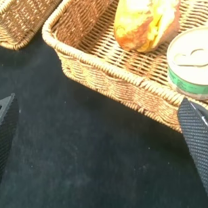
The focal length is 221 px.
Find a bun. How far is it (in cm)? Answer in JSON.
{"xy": [144, 17], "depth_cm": 21.1}
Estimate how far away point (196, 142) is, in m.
0.11
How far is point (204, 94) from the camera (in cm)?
21.1
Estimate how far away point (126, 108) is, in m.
0.25
